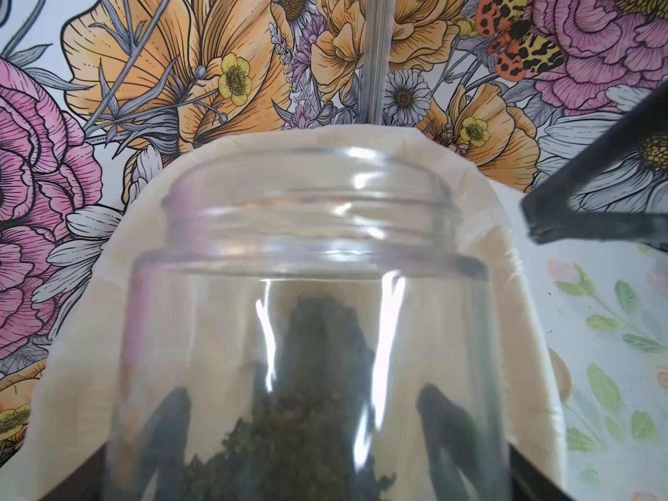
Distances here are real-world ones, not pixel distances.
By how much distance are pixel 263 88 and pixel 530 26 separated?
1.378ft

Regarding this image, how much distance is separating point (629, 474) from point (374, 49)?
72.3 centimetres

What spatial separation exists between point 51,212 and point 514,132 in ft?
2.39

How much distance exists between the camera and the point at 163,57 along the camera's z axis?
0.968 feet

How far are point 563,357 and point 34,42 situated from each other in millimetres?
675

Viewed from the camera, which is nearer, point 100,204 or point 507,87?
point 100,204

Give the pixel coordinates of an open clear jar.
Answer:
[306, 282]

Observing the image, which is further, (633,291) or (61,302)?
(633,291)

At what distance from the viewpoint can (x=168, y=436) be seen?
80 mm

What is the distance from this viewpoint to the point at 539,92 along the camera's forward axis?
50.2 cm

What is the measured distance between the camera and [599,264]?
19.43 inches

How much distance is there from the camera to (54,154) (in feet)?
0.83

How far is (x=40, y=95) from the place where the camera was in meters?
0.23

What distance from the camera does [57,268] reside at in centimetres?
30.4

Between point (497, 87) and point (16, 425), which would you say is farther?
point (497, 87)

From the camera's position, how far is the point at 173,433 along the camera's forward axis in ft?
0.27

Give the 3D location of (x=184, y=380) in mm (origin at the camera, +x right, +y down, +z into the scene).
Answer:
(-74, 60, 133)

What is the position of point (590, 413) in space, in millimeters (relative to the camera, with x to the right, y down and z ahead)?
(317, 190, 388)
